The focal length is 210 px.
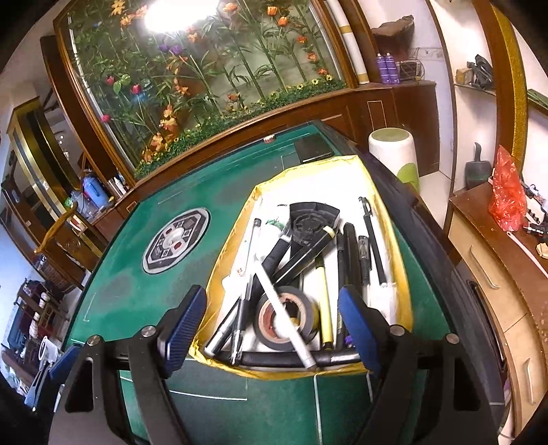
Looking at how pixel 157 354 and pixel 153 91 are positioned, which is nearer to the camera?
pixel 157 354

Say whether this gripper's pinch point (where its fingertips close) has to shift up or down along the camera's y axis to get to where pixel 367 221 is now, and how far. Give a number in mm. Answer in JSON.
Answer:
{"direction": "up", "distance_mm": 47}

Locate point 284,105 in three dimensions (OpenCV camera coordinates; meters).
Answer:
(0.076, -0.808, 1.190)

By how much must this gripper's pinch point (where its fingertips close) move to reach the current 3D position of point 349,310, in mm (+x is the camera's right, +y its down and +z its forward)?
(36, 2, -38)

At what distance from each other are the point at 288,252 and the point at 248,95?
133.9cm

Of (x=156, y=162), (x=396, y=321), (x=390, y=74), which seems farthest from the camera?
(x=156, y=162)

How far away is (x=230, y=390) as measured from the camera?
0.162 metres

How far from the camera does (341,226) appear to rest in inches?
10.24

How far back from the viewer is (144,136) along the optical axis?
1.264 m

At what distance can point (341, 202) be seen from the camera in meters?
0.293

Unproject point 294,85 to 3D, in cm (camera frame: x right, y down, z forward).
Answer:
(14.0, -97.3, 115.7)

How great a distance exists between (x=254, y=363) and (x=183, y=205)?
491mm

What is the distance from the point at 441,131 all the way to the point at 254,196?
1582mm

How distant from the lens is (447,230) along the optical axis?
29.20 inches

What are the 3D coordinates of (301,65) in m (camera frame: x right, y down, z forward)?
(0.191, -1.095, 1.065)

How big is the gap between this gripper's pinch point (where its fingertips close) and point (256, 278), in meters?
0.077

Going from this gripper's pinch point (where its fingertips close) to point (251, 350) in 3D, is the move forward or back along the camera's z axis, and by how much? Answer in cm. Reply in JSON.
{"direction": "forward", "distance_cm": 4.6}

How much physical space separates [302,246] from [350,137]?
135.6 cm

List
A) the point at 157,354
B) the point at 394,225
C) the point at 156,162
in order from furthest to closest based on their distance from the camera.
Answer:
the point at 156,162 > the point at 394,225 > the point at 157,354

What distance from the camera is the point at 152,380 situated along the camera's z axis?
1.73 inches

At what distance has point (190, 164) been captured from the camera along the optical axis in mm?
1367

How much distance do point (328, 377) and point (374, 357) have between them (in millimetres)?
116

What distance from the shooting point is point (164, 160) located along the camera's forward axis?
1374mm

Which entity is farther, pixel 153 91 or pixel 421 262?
pixel 153 91

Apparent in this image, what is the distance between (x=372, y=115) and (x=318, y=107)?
0.366 metres

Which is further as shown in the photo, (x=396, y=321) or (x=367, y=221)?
(x=367, y=221)

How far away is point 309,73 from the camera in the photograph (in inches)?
43.26
